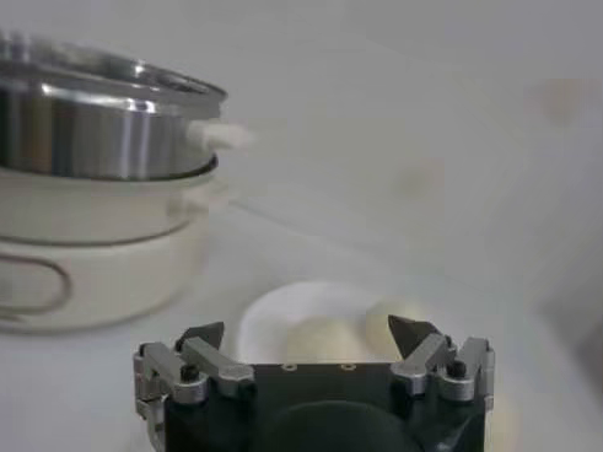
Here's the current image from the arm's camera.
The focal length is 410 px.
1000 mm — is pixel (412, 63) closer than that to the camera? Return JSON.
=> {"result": true}
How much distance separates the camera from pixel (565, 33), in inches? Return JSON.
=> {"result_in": 21.2}
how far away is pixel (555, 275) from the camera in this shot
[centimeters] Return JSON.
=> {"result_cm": 59.9}
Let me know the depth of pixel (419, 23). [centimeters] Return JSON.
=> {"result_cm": 59.0}
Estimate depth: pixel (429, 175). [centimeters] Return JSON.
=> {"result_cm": 62.5}
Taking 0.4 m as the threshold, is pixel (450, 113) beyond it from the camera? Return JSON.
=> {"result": true}
